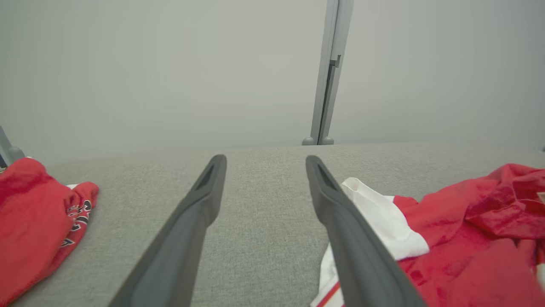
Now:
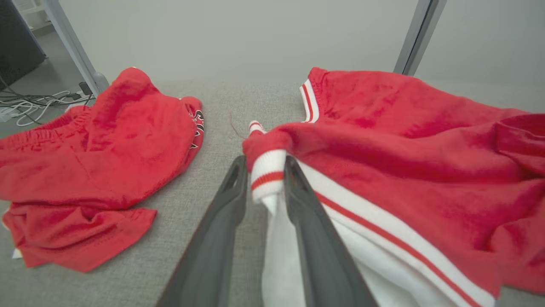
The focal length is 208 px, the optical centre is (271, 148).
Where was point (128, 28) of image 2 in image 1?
[52, 103]
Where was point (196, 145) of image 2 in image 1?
[72, 240]
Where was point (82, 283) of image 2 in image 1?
out of view
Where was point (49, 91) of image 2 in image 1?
out of view
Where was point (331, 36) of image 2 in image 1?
[253, 107]
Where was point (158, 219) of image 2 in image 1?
out of view
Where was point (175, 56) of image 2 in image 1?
[102, 129]
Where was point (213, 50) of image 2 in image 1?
[143, 123]
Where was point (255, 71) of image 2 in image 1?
[187, 139]
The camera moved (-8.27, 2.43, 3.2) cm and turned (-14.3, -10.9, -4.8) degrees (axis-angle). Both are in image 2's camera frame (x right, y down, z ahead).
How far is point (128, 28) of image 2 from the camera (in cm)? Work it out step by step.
In image 1: (52, 103)
Lens distortion: too large to triangulate
Depth ~ 59.0 cm
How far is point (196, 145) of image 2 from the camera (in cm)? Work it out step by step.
In image 1: (72, 240)
Lens distortion: too large to triangulate
Depth ~ 21.6 cm
